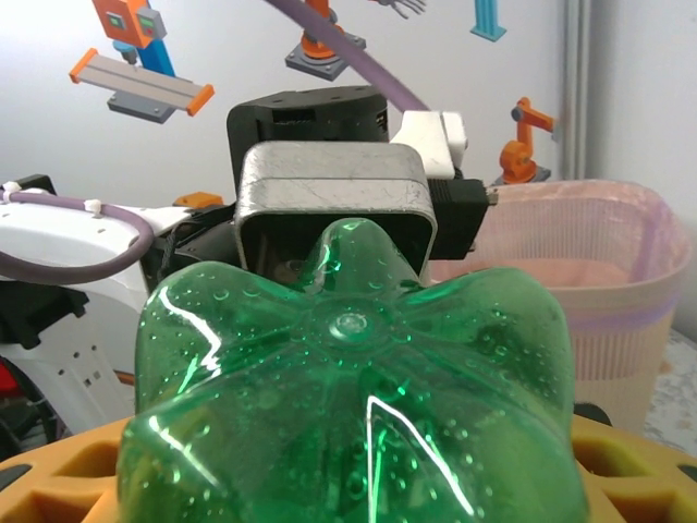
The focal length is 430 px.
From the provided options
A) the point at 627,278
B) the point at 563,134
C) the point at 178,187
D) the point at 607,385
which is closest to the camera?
the point at 607,385

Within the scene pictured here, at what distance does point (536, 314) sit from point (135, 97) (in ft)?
2.247

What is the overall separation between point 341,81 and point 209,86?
0.199 meters

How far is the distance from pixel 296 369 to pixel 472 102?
2.447 feet

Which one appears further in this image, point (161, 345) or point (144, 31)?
point (144, 31)

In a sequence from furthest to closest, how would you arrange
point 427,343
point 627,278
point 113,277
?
point 627,278 > point 113,277 > point 427,343

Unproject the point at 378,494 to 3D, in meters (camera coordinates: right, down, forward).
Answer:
(0.003, 0.028, 0.051)

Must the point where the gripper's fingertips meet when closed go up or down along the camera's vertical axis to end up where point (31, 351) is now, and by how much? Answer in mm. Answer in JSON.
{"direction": "down", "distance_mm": 42}

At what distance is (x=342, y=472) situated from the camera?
0.173 feet

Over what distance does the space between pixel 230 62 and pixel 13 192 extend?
1.314 ft

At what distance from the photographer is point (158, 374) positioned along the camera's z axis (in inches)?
2.72

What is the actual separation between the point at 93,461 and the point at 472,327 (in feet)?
0.210

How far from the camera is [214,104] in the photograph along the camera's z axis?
2.107 ft

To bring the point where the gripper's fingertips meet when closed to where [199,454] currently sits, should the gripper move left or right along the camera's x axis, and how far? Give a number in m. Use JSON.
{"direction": "left", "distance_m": 0.019}

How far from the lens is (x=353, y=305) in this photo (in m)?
0.075

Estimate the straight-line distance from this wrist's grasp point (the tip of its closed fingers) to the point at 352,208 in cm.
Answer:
4.6

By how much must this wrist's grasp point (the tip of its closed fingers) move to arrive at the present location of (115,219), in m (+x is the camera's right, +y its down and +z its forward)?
(-0.148, -0.060, 0.176)

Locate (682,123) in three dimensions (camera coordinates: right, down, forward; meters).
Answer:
(0.488, -0.201, 0.623)

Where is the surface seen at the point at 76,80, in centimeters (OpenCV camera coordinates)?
(-38.0, -25.1, 59.2)

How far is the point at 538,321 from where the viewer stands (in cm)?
7.3

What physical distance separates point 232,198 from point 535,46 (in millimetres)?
559

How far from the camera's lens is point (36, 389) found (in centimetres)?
38.9

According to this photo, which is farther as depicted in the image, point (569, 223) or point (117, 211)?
point (569, 223)

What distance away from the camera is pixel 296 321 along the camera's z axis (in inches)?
2.83

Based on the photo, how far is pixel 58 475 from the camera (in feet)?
0.200

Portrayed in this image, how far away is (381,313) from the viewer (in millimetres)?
74

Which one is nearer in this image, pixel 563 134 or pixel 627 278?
pixel 627 278
